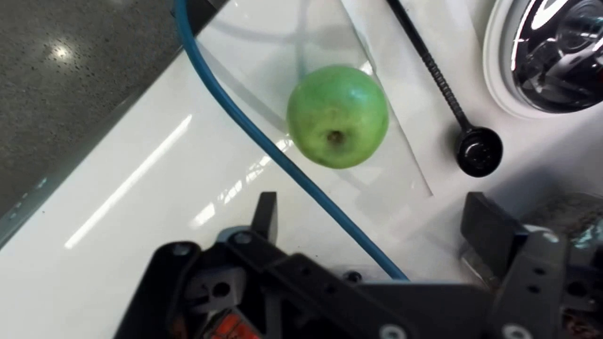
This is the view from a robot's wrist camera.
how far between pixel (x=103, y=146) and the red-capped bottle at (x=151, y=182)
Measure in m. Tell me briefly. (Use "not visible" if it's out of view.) not visible
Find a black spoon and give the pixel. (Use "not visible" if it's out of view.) (x=479, y=151)
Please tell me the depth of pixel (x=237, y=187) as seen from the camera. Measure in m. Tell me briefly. About 0.308 m from the camera.
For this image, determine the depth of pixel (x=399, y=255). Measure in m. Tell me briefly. Estimated at 0.379 m.
